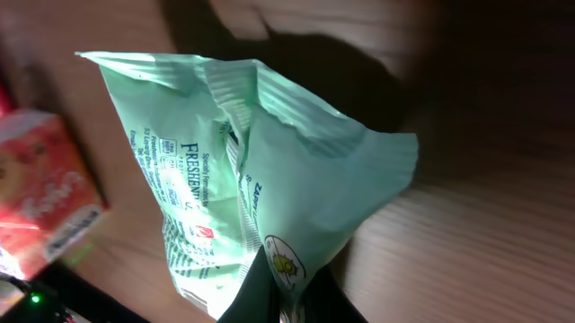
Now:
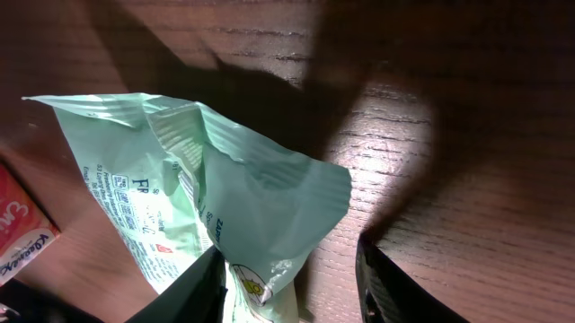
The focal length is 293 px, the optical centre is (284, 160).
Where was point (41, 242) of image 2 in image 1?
[90, 219]
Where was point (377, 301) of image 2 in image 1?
on the gripper
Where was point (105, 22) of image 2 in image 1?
out of view
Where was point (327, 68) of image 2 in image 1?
moved
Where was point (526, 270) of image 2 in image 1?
out of view
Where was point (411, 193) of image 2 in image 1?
moved
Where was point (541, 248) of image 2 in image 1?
out of view
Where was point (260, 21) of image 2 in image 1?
out of view
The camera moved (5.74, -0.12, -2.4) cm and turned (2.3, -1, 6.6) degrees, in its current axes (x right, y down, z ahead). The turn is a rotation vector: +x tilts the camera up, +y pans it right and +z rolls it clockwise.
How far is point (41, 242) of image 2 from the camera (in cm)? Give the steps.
Same point in image 1: (90, 219)
Lens distortion: small
With the camera's turn undone = (90, 219) rotated by (-2.3, 1, -6.6) degrees = (104, 252)
Disparity in x = 104 − 41 = 63 px
Pixels from centre = 104 − 284 = -180 px
Depth = (focal length × move right − pixels from centre × move ahead) ÷ disparity = (293 × 5.74 − (-180) × (-2.4)) ÷ 63 = (1681.82 − 432) ÷ 63 = 1249.82 ÷ 63 = 19.8 cm
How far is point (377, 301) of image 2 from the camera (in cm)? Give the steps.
Same point in image 1: it moves with the camera, so can't triangulate
Depth ≈ 7.2 cm
